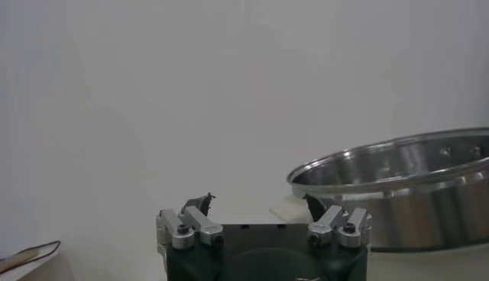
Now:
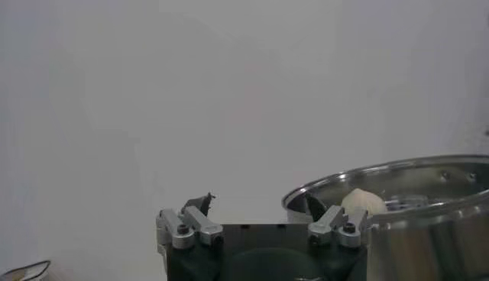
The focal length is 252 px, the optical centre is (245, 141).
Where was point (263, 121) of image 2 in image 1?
[267, 101]
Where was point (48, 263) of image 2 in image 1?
[58, 243]
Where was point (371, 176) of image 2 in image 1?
[376, 152]
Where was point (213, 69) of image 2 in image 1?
[215, 50]
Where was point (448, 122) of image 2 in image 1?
[453, 100]
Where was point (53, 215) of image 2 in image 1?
[62, 197]
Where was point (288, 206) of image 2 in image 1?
[293, 181]
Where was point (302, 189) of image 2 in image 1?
[307, 166]
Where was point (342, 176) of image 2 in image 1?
[347, 154]
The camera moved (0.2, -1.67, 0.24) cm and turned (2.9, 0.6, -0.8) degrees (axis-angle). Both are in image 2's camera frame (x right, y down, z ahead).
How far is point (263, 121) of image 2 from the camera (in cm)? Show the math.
In image 1: (267, 101)
Lens distortion: small
Corrected for the turn = (267, 101) rotated by (-2.9, -0.6, 0.8) degrees = (265, 114)
Disparity in y = 114 - 121 = -7 px, too small to triangulate
Estimated depth ~ 66.8 cm
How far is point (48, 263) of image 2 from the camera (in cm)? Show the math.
In image 1: (58, 243)
Lens distortion: small
Corrected for the turn = (58, 243) rotated by (-2.9, -0.6, 0.8) degrees = (48, 256)
Disparity in y = 256 - 263 = -7 px, too small to triangulate
Estimated depth ~ 61.7 cm
